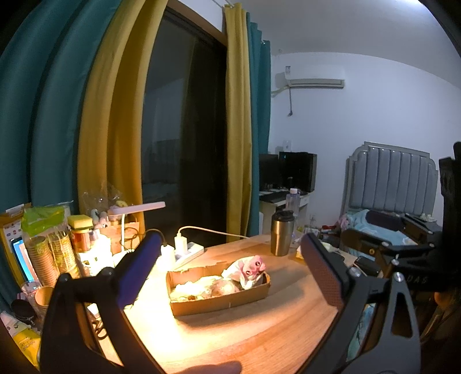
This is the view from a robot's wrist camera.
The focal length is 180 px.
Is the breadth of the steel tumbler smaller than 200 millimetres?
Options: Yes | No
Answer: Yes
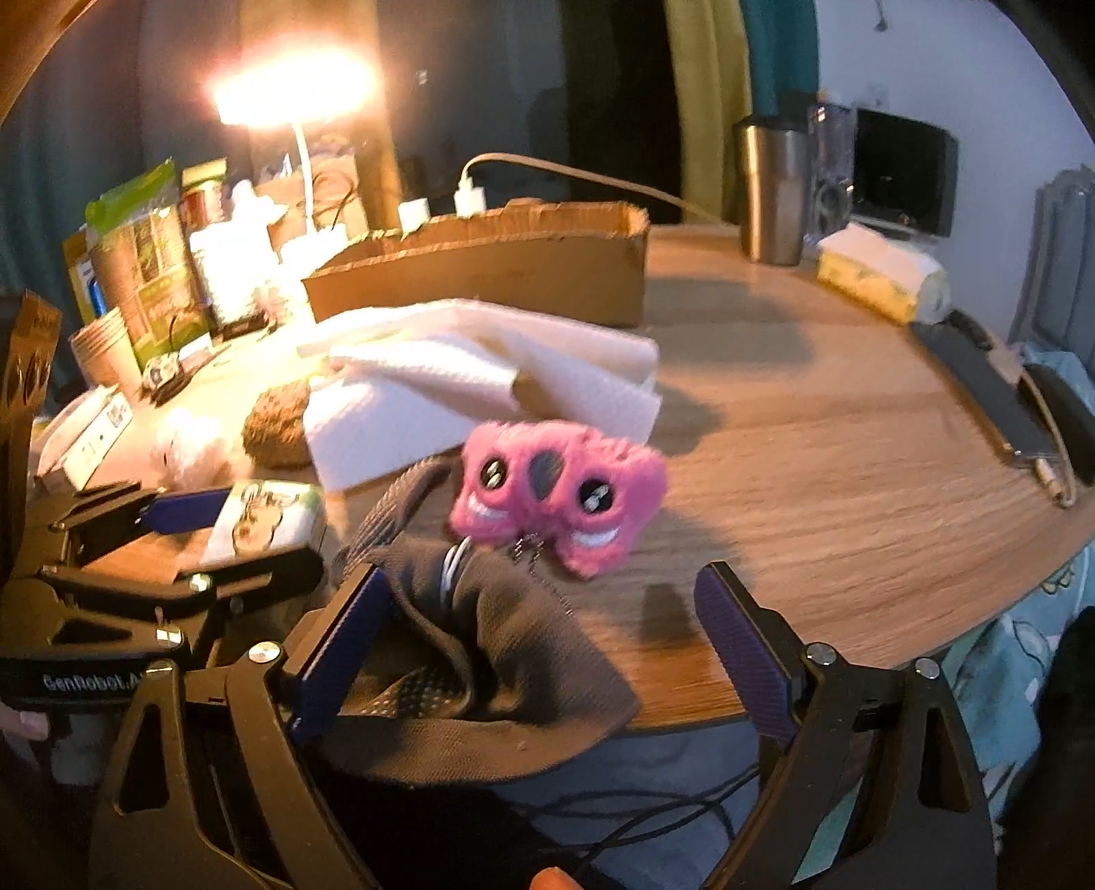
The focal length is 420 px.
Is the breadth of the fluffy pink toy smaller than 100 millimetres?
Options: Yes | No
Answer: Yes
